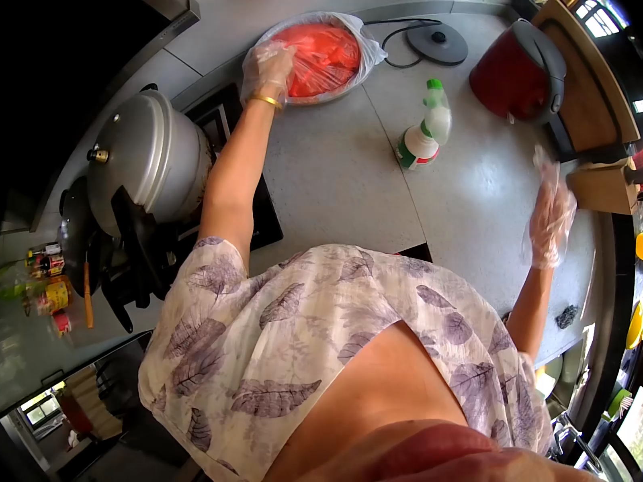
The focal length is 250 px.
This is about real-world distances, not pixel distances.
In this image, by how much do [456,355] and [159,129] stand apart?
467 millimetres

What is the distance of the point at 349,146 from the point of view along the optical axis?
49.5 cm

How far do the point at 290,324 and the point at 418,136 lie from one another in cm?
33.5

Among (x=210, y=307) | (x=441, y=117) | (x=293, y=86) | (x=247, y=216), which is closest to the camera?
(x=210, y=307)

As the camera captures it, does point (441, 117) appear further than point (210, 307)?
Yes

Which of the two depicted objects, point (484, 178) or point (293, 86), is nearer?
point (293, 86)

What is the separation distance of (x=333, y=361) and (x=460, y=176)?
471 mm

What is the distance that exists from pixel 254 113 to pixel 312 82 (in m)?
0.146

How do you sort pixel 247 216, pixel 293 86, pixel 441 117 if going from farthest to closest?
pixel 293 86
pixel 247 216
pixel 441 117

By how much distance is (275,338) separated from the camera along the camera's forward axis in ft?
0.560

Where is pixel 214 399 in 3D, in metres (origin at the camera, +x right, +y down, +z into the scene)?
(-0.073, 0.104, 0.130)

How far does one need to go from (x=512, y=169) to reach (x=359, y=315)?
52.0 cm

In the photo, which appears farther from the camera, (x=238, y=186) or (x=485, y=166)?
(x=485, y=166)

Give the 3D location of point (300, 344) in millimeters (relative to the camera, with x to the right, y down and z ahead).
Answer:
(-16, 75, 170)

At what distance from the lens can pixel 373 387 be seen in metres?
0.140

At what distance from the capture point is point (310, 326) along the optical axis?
0.184 m

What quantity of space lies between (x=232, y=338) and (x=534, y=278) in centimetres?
39.9

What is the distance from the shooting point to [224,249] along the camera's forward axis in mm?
252

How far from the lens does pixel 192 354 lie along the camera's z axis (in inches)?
5.82

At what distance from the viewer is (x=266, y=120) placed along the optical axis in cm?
33.2

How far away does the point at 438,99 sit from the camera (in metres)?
0.260

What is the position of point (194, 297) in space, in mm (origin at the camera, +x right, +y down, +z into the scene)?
(-102, 44, 177)

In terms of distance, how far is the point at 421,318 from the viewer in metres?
0.201
